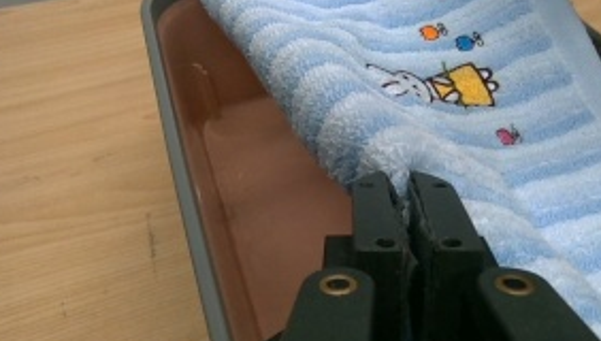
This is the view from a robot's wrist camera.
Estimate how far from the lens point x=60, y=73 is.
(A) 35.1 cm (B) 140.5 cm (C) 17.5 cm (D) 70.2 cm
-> A
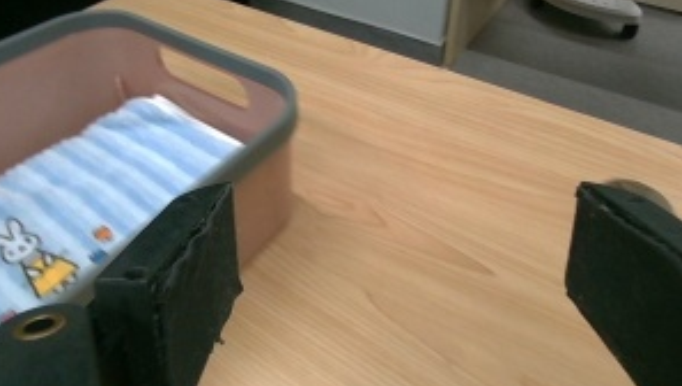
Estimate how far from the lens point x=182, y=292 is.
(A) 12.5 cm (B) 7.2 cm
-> B
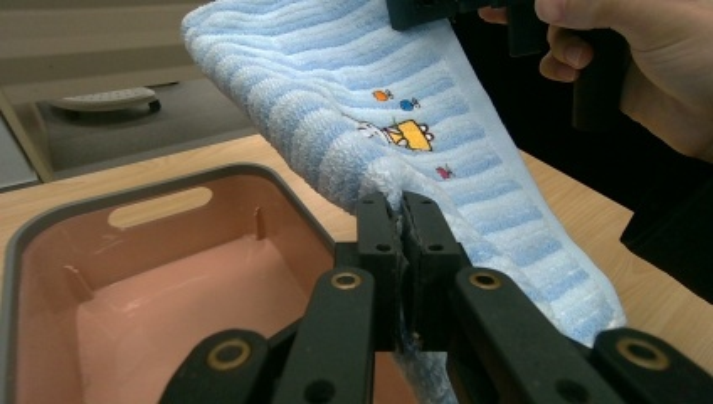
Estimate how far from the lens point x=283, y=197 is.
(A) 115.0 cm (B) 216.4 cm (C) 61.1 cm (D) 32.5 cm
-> D
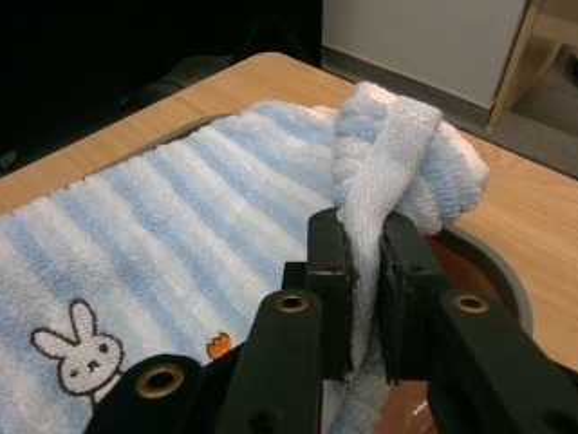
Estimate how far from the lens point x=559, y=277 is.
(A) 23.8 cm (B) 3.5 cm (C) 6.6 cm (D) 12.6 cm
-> A
